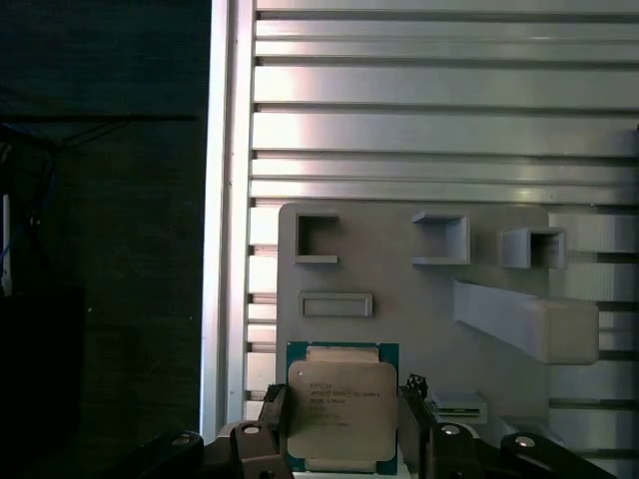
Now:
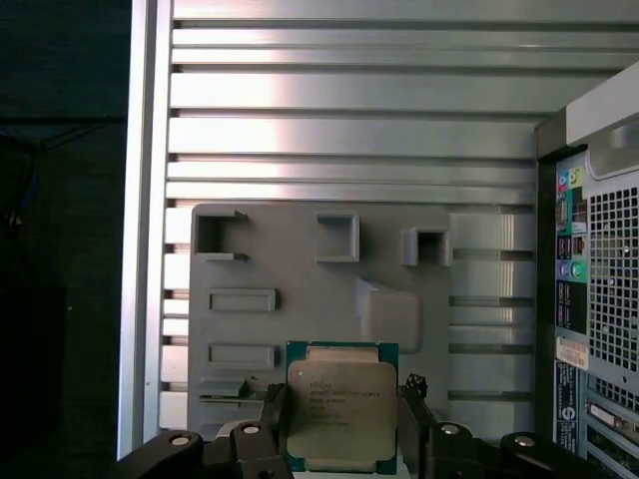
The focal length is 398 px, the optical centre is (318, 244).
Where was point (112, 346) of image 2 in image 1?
[132, 348]
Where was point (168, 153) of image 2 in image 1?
[251, 149]
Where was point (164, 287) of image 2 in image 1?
[248, 291]
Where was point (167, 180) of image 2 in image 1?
[250, 178]
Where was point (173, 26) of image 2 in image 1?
[255, 17]
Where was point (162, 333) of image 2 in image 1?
[246, 340]
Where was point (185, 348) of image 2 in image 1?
[272, 355]
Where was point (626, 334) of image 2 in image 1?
out of view
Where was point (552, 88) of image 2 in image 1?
out of view
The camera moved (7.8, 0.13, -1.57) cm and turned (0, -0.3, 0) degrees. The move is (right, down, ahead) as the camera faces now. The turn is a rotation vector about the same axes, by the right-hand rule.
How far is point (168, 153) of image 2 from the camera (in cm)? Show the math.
In image 1: (251, 149)
Lens distortion: small
With the camera's turn undone = (251, 149) rotated by (0, 0.3, 0) degrees = (253, 149)
Parallax in x = 253 - 168 = 85 px
Pixels from centre = 253 - 318 = -65 px
Depth = (focal length × move right - pixels from centre × move ahead) / parallax = (398 × 7.8 - (-65) × (-1.57)) / 85 = (3104.4 - 102.05) / 85 = 3002.35 / 85 = 35.3 cm
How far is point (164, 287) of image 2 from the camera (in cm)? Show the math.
In image 1: (248, 291)
Lens distortion: small
With the camera's turn undone = (248, 291) rotated by (0, 0.3, 0) degrees = (250, 291)
Parallax in x = 250 - 164 = 86 px
Pixels from centre = 250 - 318 = -68 px
Depth = (focal length × move right - pixels from centre × move ahead) / parallax = (398 × 7.8 - (-68) × (-1.57)) / 86 = (3104.4 - 106.76) / 86 = 2997.64 / 86 = 34.9 cm
